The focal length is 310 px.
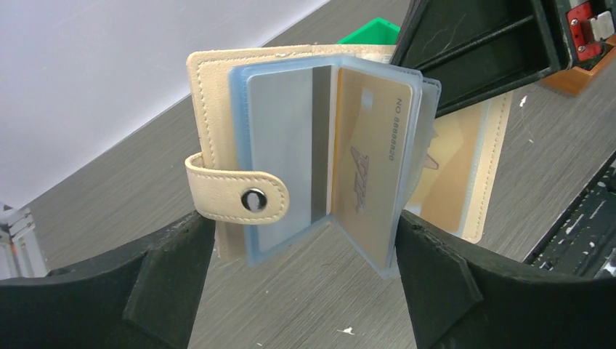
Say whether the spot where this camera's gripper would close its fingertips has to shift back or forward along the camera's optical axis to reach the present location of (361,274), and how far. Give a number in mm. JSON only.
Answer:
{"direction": "forward", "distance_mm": 298}

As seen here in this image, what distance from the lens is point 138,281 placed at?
0.083 meters

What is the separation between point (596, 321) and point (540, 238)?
0.477 m

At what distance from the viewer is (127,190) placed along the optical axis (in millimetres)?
610

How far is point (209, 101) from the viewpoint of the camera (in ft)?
0.362

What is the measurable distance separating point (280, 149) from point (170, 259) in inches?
2.36

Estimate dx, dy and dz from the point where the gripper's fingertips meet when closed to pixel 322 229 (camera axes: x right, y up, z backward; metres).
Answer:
(0.026, -0.065, -0.346)

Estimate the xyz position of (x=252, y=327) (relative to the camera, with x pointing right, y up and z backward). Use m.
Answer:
(-0.077, -0.210, -0.436)

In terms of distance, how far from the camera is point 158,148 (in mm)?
656

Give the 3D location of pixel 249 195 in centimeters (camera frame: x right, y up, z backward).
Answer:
(-2.1, -0.7, -11.1)

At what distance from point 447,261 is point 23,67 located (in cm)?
71.4

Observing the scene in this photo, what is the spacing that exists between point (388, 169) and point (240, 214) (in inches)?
2.39

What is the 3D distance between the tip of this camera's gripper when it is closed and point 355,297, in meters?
0.328

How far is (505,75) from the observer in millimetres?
135

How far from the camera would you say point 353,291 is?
1.436ft

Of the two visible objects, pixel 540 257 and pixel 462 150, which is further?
pixel 540 257

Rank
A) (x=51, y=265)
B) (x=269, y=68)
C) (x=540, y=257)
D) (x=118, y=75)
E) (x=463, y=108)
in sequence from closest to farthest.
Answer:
(x=269, y=68)
(x=463, y=108)
(x=540, y=257)
(x=51, y=265)
(x=118, y=75)

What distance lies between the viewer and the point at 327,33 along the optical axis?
0.764m

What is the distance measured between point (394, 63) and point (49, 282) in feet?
0.467

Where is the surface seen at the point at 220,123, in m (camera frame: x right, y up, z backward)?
(-0.032, 0.019, -0.115)

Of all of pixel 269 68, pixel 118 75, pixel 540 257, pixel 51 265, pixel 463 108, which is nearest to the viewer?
pixel 269 68

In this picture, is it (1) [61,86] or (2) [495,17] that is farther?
(1) [61,86]

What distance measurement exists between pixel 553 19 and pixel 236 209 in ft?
0.445

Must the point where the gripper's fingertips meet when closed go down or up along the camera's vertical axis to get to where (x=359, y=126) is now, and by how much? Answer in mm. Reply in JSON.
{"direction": "up", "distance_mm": 40}

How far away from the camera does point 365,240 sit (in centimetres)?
14.4

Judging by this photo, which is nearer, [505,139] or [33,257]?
[505,139]

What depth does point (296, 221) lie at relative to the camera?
6.09 inches
